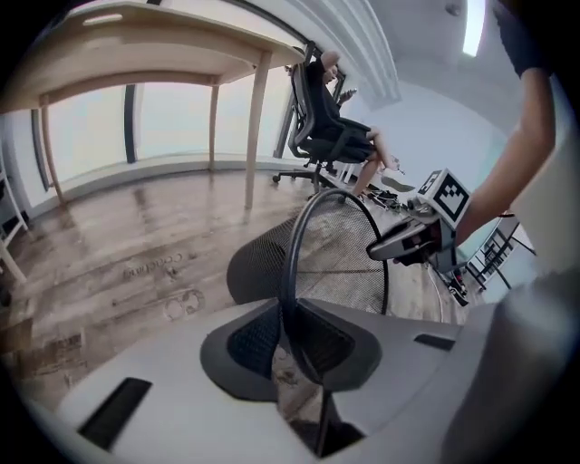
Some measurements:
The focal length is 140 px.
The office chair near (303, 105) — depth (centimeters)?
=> I'd say 74.1 cm.
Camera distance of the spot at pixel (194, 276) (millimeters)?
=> 345 mm.
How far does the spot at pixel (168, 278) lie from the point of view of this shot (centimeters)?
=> Estimated at 30.8 cm.
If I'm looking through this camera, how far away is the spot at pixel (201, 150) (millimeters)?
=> It's roughly 1137 mm from the lens.
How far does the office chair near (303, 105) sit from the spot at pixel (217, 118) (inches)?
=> Around 34.6 in, point to point.
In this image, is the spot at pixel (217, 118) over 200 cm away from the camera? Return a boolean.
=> false
